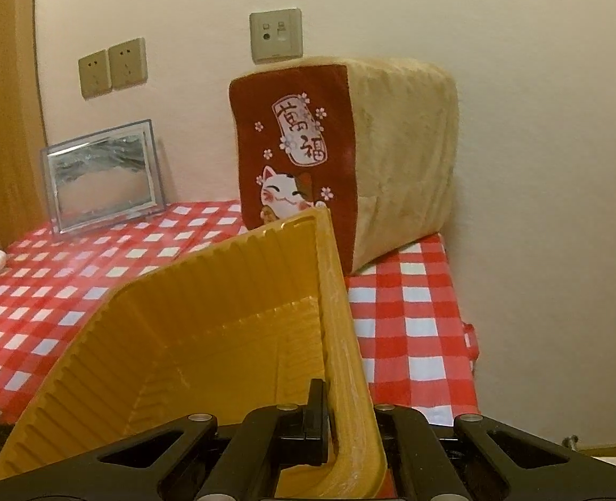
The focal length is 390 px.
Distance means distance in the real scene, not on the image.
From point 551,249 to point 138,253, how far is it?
2.233 feet

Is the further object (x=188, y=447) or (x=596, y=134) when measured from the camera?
(x=596, y=134)

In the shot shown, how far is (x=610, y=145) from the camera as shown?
20.37 inches

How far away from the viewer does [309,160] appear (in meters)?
0.425

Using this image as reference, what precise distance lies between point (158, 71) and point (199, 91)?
94mm

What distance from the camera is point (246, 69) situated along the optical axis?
23.99 inches

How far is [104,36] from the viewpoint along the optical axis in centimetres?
62.0

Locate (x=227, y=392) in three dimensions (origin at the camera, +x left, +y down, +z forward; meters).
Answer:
(0.052, 0.088, 0.237)

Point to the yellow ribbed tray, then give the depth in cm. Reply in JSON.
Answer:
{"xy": [206, 330], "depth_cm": 30.8}

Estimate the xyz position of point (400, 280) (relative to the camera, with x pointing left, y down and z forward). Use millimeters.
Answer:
(-95, 30, 402)

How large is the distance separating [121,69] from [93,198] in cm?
25.4

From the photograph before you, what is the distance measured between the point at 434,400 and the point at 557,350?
0.621 meters

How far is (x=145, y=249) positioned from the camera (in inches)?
21.55

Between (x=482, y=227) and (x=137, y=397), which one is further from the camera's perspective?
(x=482, y=227)

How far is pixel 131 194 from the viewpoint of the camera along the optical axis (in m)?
0.645

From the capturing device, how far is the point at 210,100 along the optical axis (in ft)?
2.110

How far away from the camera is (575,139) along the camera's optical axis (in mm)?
534

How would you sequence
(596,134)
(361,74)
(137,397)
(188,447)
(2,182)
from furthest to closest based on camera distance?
(2,182)
(596,134)
(361,74)
(137,397)
(188,447)
